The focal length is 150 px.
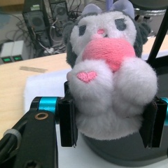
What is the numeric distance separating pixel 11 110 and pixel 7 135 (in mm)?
244

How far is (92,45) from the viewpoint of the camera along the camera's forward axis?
0.088 m

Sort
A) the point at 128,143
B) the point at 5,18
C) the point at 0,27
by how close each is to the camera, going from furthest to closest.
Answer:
the point at 5,18 > the point at 0,27 > the point at 128,143

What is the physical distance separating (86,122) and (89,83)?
0.022m

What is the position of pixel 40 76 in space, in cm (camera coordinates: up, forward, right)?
(1.6, 31.5, -8.9)

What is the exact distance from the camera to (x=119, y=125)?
0.082 m

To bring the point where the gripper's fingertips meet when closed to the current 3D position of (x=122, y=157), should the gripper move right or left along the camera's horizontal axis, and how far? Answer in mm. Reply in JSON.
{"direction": "right", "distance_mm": 36}

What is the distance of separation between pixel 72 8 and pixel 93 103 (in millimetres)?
2117

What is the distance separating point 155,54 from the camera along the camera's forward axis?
0.243 m

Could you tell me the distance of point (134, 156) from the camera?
0.197m

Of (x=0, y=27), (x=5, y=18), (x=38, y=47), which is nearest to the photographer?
(x=38, y=47)

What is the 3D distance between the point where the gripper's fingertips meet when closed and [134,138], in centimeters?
13.6

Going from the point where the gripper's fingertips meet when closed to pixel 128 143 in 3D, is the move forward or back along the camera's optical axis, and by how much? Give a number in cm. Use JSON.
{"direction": "forward", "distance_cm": 9.8}

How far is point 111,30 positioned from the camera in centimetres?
9.4

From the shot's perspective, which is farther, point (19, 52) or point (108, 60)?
point (19, 52)

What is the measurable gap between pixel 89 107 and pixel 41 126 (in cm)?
2.6

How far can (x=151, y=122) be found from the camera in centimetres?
7.7

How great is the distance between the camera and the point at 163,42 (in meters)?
0.391

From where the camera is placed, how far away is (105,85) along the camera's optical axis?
0.077 m

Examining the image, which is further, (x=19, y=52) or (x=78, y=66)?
(x=19, y=52)

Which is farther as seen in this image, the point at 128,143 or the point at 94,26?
the point at 128,143

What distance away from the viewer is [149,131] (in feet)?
0.258

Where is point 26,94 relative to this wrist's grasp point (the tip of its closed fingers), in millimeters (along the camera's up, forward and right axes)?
(-11, 174, -122)

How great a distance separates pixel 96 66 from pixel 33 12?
1.359 m

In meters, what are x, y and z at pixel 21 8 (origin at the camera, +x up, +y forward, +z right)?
(1.039, 2.105, -0.854)

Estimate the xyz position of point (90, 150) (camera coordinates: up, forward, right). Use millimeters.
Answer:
(-93, 210, 9)

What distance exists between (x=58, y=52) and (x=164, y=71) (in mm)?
1192
